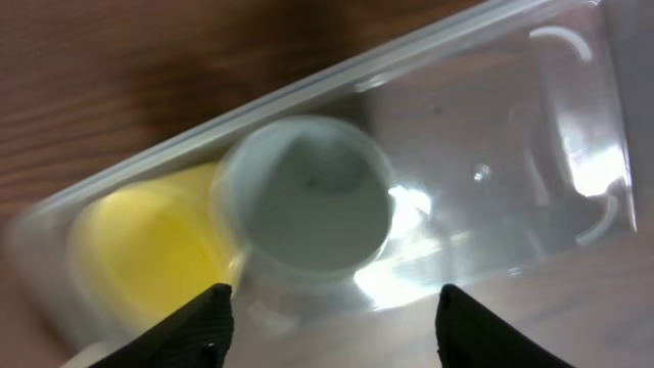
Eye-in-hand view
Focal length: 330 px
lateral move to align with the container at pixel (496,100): Right: 107 millimeters.
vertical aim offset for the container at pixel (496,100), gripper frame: Up: 27 millimeters.
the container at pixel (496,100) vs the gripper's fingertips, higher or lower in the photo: Higher.
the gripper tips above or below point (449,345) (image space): Above.
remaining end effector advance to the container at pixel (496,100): 143 millimeters.
